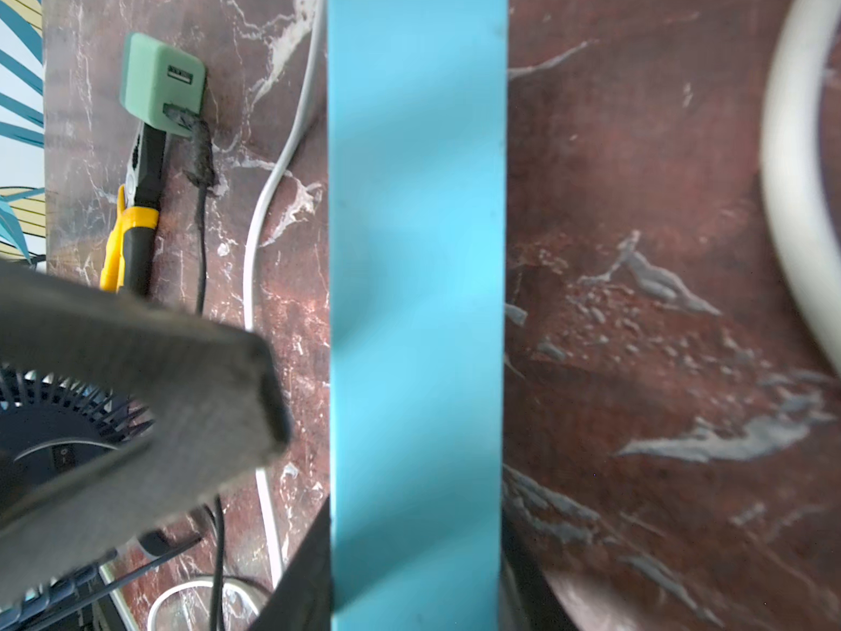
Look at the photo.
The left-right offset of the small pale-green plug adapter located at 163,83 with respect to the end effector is 0.134 m to the left.
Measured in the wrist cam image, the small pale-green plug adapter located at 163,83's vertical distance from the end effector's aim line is 0.098 m up.
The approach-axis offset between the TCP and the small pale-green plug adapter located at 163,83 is 0.157 m.
